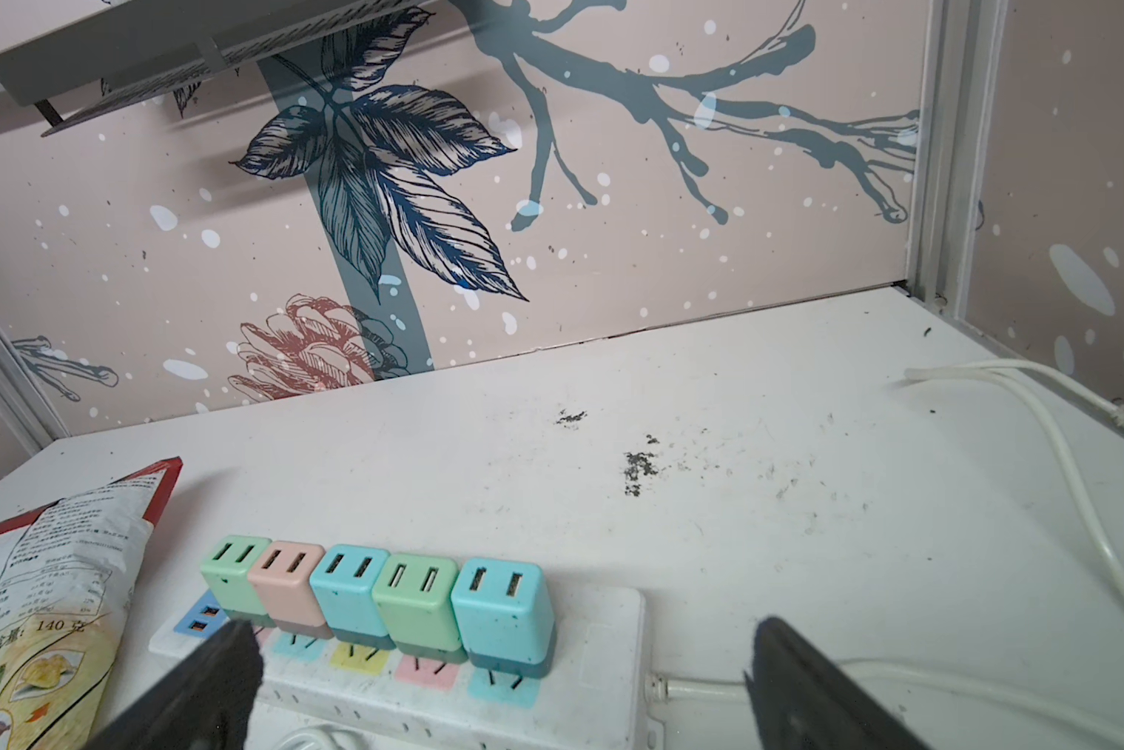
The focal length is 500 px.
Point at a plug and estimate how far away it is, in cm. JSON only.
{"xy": [504, 613], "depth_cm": 21.6}
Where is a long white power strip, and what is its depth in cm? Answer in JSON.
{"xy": [563, 727], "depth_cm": 21.2}
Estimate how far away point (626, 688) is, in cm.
21.8
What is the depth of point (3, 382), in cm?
73.3
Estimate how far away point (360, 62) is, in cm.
53.2
